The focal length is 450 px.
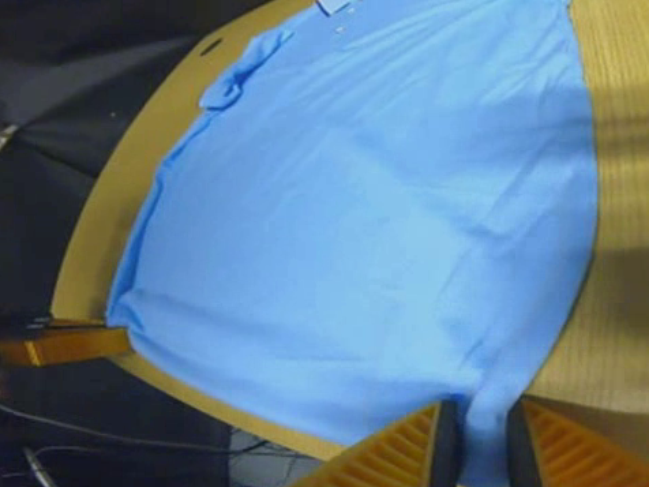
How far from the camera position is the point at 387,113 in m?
0.27

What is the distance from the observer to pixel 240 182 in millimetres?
340

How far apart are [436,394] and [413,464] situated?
6.0 centimetres

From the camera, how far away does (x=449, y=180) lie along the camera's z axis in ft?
0.68

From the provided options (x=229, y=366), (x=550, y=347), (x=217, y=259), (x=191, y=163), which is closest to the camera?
(x=550, y=347)

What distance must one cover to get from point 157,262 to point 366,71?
24.9 centimetres

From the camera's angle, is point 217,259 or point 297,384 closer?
point 297,384

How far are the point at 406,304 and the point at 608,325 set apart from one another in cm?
8.6

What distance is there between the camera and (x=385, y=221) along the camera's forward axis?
218 millimetres

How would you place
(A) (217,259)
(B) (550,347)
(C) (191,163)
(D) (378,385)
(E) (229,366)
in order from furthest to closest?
1. (C) (191,163)
2. (A) (217,259)
3. (E) (229,366)
4. (D) (378,385)
5. (B) (550,347)

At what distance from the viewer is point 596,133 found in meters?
0.17

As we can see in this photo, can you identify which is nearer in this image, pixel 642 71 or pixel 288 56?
pixel 642 71

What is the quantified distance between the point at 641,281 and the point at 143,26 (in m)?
1.05

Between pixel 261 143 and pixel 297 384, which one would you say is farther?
pixel 261 143

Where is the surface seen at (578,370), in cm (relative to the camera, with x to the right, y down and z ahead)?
(8.6, 5.3, 12.7)

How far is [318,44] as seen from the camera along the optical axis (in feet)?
1.36

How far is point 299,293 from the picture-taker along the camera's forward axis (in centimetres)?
23.2

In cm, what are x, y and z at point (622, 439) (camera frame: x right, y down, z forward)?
(9.2, 7.8, 10.5)

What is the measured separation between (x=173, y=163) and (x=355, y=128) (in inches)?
10.77

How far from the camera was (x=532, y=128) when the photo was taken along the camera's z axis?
190 millimetres

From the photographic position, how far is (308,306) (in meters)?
0.22

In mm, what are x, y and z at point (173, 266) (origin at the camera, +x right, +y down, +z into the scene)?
(-125, 21, 342)
